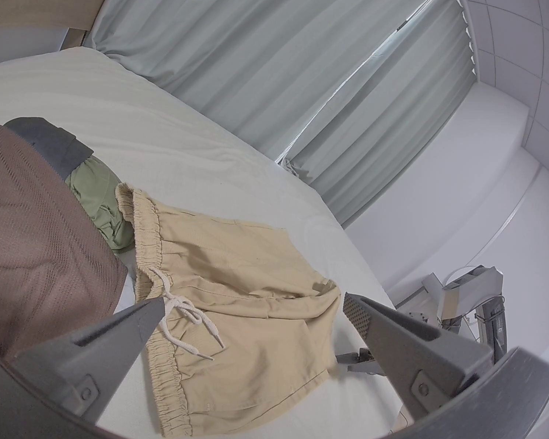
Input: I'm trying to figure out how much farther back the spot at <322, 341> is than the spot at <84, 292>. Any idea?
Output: roughly 23.7 centimeters
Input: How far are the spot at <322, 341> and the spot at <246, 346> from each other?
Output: roughly 18.3 centimeters
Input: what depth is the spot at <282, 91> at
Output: roughly 102.6 centimeters
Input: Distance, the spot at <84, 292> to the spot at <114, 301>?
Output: roughly 3.1 centimeters
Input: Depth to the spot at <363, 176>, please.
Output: roughly 179.8 centimeters
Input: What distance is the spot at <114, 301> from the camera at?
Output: roughly 13.5 centimeters
